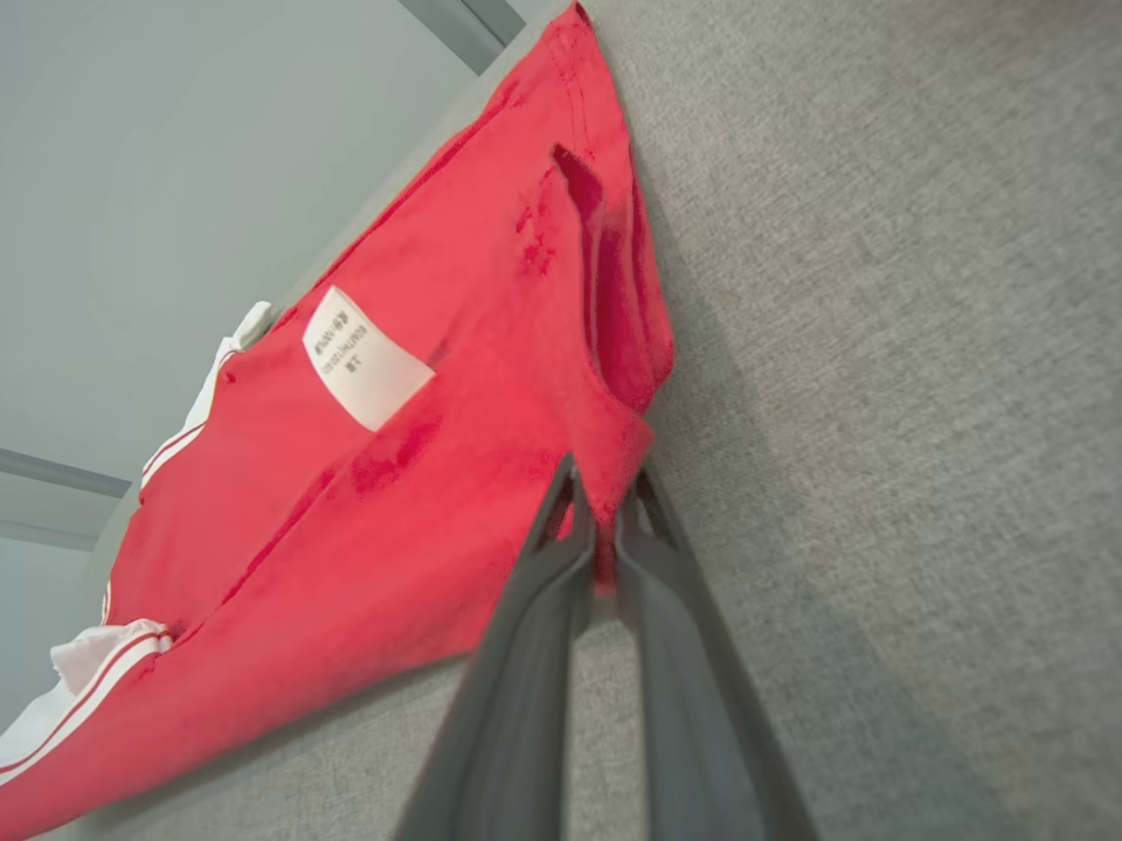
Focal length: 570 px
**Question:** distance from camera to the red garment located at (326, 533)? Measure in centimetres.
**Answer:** 17.8 cm

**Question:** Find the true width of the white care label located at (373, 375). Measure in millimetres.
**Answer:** 19 mm

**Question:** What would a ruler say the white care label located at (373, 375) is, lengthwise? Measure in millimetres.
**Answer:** 31 mm

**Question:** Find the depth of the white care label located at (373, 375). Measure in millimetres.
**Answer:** 143 mm

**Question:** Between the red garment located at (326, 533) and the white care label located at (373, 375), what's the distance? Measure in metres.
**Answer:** 0.065 m

